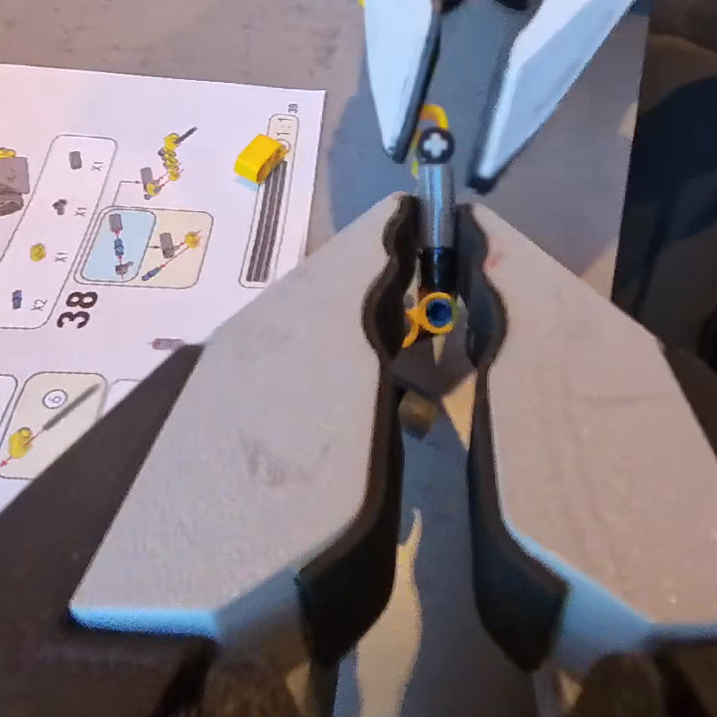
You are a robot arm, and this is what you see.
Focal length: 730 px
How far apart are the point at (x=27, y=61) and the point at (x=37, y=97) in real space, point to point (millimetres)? 18
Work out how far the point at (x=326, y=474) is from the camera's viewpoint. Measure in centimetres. 8.0
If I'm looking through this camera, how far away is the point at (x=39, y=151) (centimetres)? 22.5
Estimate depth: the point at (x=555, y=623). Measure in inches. 2.8
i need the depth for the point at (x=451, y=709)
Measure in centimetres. 16.1
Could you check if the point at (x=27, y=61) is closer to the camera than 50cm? yes
